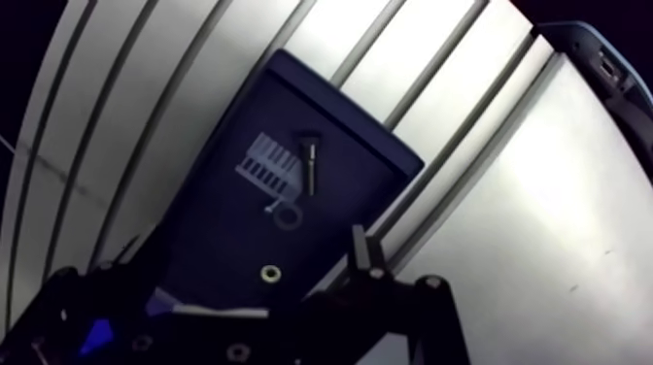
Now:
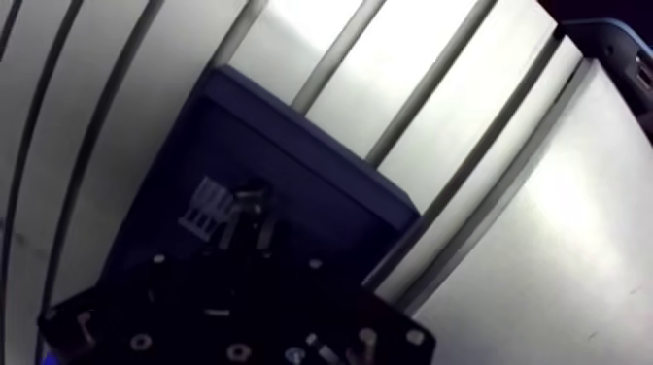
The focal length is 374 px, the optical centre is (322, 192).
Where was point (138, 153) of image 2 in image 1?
[205, 115]
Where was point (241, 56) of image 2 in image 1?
[293, 44]
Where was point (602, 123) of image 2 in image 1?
[570, 103]
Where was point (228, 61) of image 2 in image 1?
[283, 46]
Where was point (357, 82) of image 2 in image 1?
[378, 67]
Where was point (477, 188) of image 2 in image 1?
[469, 151]
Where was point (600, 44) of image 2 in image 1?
[568, 41]
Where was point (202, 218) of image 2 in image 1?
[255, 166]
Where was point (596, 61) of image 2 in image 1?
[563, 55]
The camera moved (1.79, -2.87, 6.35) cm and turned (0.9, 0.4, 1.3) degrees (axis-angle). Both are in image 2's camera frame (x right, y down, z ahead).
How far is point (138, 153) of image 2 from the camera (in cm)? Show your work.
Same point in image 1: (205, 115)
Lens distortion: too large to triangulate
Depth ≈ 19.7 cm
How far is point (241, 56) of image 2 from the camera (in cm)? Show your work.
Same point in image 1: (293, 44)
Lens distortion: too large to triangulate
Depth ≈ 18.1 cm
